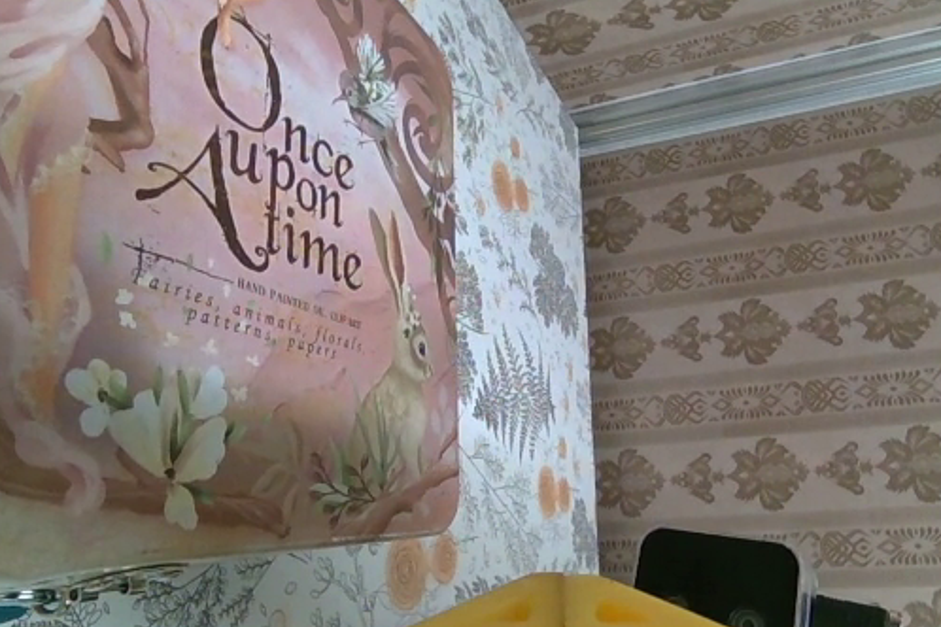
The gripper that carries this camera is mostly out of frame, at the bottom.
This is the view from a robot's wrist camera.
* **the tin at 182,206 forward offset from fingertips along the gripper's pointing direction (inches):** 3.0
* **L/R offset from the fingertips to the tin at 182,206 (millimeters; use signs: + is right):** -77
